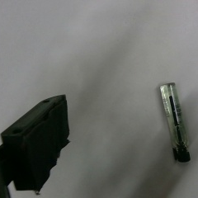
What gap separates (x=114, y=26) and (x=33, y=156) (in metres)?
0.102

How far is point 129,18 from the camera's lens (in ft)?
0.420

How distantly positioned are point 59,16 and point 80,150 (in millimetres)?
103

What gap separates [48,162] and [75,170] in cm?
6.3

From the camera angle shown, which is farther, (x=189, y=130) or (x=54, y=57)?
(x=54, y=57)

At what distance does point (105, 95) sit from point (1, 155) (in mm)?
78

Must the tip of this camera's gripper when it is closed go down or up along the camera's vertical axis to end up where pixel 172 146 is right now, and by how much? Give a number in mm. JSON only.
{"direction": "down", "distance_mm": 26}

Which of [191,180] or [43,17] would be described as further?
[43,17]

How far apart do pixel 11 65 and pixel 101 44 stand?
2.93 inches

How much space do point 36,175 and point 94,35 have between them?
10.1 centimetres

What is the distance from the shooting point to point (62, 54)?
0.141 meters

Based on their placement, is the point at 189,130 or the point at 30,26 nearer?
the point at 189,130

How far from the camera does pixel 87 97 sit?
0.446 feet

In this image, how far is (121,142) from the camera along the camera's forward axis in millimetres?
129

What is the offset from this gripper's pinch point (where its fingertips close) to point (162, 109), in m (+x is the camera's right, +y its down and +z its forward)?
(0.018, 0.000, 0.011)

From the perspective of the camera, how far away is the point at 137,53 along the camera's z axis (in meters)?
0.126

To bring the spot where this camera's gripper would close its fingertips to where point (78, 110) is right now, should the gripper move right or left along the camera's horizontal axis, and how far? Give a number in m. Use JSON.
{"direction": "left", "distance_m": 0.042}

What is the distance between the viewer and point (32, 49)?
148mm

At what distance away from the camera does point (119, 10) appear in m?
0.130

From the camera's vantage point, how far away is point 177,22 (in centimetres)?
11.9

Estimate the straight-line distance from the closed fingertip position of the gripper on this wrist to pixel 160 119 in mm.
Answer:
21

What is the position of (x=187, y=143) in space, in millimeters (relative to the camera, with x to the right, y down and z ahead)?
(60, 31, 114)

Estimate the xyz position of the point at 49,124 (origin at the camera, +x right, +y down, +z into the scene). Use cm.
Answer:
(-2.1, 1.1, 8.3)

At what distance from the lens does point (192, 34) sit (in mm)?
116

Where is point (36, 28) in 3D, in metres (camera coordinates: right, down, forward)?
(-0.047, -0.055, 0.147)
